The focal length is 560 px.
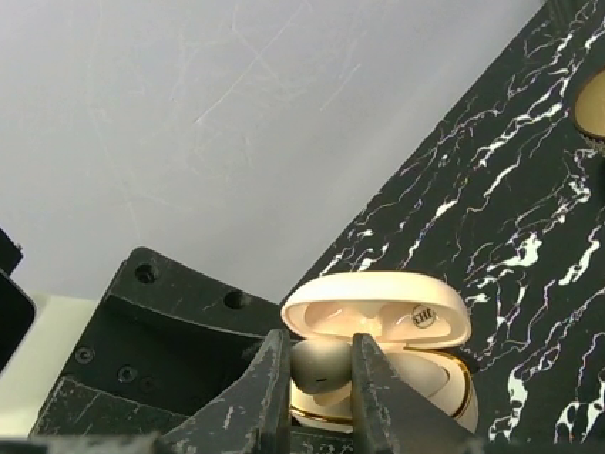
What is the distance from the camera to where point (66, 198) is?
587mm

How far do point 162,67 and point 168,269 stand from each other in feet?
1.464

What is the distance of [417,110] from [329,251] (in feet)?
0.732

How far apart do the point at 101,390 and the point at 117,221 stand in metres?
0.463

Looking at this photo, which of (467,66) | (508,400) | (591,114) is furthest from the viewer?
(467,66)

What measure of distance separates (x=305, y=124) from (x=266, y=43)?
103 mm

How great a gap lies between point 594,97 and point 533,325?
0.224 m

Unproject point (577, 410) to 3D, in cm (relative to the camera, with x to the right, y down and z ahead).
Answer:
(20.8, 13.9, 40.1)

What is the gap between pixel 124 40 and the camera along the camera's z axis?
1.867 feet

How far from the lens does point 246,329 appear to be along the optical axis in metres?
0.182

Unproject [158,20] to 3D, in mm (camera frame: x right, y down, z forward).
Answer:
(-142, -204, 578)

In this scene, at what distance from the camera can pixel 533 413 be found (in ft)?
1.376

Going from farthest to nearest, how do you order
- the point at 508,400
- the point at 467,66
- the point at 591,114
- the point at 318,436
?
the point at 467,66 > the point at 591,114 > the point at 508,400 > the point at 318,436

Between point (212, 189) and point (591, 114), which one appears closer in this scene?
point (591, 114)

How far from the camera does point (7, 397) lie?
18.2 centimetres

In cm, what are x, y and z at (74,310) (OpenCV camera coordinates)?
(-8.1, 3.0, 19.9)

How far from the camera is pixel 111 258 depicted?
0.627 m

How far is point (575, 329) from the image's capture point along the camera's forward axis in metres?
0.442

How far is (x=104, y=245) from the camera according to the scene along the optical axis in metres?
0.620

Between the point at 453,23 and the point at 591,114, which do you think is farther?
the point at 453,23

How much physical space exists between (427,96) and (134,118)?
0.376 meters

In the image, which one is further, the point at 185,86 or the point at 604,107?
the point at 185,86

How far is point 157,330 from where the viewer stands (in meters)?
0.191
